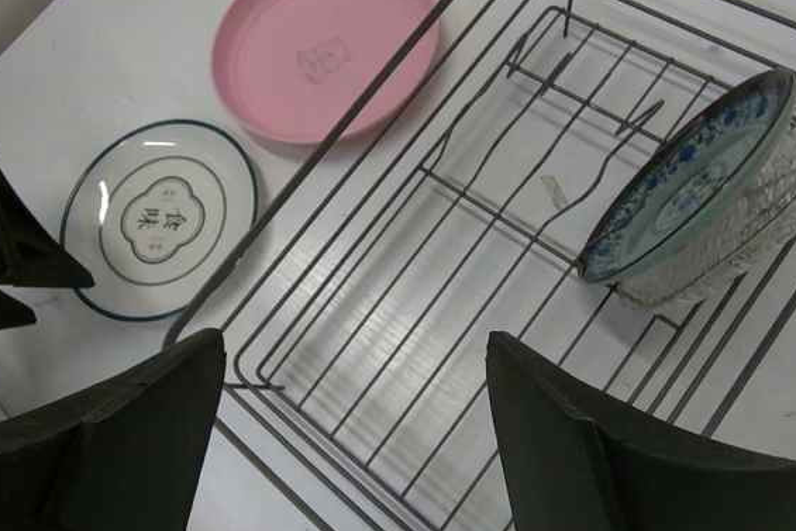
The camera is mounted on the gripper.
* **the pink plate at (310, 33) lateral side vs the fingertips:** left
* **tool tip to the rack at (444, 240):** 273 millimeters
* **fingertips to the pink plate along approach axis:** 396 millimeters
